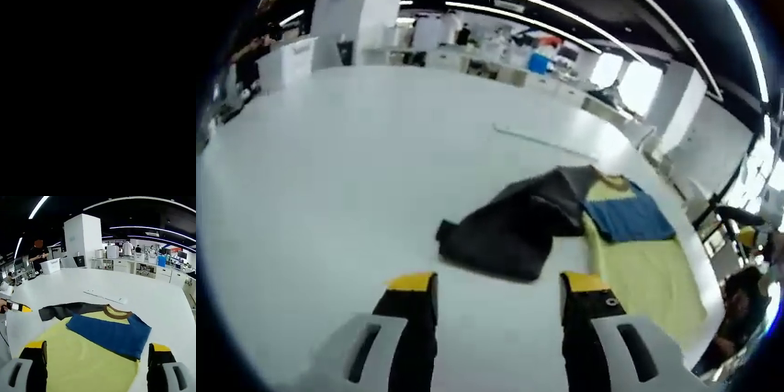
Report the depth value at the blue sleeve at column 111, row 330. (in meters) Reply in plain English.
The depth at the blue sleeve at column 111, row 330 is 0.299 metres.
Has the black sleeve at column 62, row 310 got more than 0.2 metres of space between it and the camera?
Yes.
Depth to the thin pale strip at column 106, row 295, please. (in meters) Reply in plain English.
Measured from the camera, the thin pale strip at column 106, row 295 is 0.545 metres away.
Check: the brown collar at column 118, row 312 nearer than 0.7 metres to camera?
Yes.
I'd like the distance from the camera to the white table at column 161, row 303. (in meters) Reply in plain English.
The white table at column 161, row 303 lies at roughly 0.428 metres from the camera.
Not the pixel distance, the real one: how far is the thin pale strip at column 106, row 295 from the white table at column 161, row 303, in meters? Reply in plain English.
The Euclidean distance from the thin pale strip at column 106, row 295 to the white table at column 161, row 303 measures 0.346 metres.
Which one is less deep in the scene, pixel column 164, row 299 or pixel column 84, row 228? Reply in plain English.
Depth-wise, of pixel column 164, row 299 and pixel column 84, row 228, the nearer is pixel column 164, row 299.
